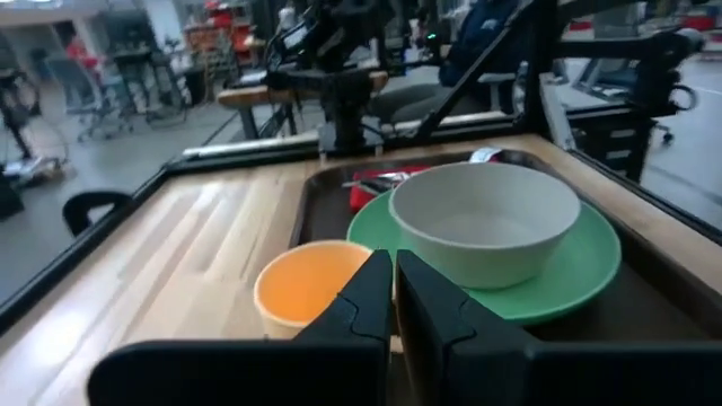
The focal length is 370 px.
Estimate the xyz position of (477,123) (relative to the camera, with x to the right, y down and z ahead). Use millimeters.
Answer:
(232, -168, 744)

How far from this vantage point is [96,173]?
342.3 cm

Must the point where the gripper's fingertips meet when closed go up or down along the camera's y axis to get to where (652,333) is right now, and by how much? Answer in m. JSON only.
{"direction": "down", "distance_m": 0.078}

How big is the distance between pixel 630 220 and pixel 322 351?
489 mm

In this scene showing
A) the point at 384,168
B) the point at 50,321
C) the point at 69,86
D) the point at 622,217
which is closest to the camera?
the point at 50,321

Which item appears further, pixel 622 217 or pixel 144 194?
pixel 144 194

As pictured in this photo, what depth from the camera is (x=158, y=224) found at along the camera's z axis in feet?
1.789

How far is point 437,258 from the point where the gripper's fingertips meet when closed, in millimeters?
213

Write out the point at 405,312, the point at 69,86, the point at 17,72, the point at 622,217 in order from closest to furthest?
the point at 405,312 → the point at 622,217 → the point at 17,72 → the point at 69,86

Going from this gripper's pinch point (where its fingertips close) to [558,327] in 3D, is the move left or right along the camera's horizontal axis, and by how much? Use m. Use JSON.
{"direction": "right", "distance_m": 0.147}

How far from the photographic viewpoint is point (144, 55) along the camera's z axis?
14.570ft

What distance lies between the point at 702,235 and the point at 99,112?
5618 millimetres

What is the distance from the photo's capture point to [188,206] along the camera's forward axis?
23.32 inches

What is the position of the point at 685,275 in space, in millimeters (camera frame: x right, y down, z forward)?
(262, 57, 294)

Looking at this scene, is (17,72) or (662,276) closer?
(662,276)

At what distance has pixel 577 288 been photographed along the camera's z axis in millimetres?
310

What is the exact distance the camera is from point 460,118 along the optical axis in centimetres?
81.1

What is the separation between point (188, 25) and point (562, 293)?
17.273 ft

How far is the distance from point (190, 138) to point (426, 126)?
12.691 feet

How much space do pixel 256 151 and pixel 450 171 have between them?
0.476 m

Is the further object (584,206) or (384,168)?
(384,168)

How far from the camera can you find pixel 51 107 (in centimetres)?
423.1

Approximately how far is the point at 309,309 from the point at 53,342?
0.269 m

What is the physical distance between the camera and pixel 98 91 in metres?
4.421

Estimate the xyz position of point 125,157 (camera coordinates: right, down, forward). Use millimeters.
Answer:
(-2442, -498, 3715)

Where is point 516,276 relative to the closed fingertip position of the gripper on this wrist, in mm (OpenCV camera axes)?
(119, 41, 200)

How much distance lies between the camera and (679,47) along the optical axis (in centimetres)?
65.6
